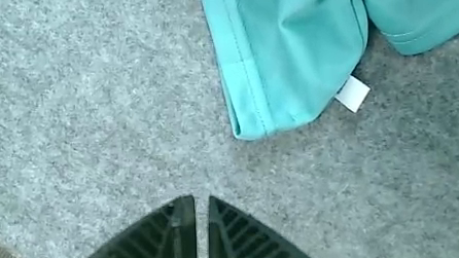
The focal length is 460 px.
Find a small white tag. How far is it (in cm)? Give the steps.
Location: (353, 93)
Edges: (345, 105), (361, 83)
Span in pixels = sqrt((361 - 345)^2 + (105 - 83)^2) = 27 px
True span ≈ 1.3 cm
Depth = focal length * true span / span in pixels = 460 * 1.3 / 27 = 22.1 cm
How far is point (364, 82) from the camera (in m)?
0.23
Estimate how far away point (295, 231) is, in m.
0.25
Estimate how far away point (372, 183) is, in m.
0.24
